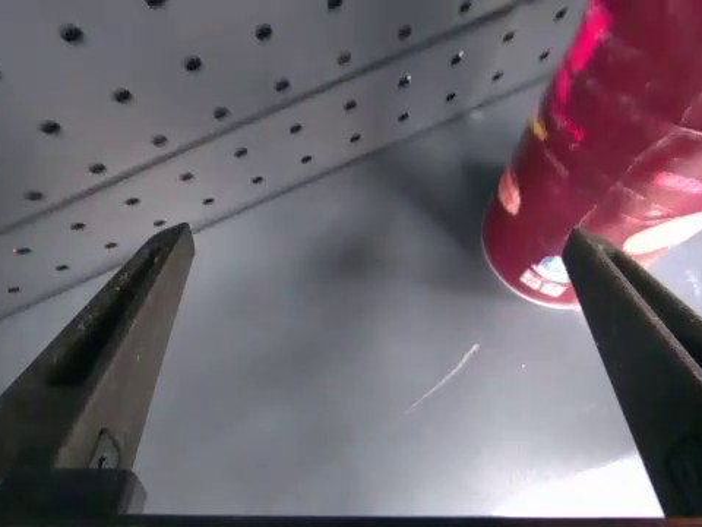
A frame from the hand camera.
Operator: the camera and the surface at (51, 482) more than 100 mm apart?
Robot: no
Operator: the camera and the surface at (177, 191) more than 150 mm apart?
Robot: yes
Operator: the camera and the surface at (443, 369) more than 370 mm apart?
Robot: no
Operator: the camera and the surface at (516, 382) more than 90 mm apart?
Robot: yes
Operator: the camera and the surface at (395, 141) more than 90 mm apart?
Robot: yes
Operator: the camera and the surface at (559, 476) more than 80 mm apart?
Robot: yes
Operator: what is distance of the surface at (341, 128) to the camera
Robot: 202 mm
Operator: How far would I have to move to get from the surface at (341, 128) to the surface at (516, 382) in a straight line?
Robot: 123 mm
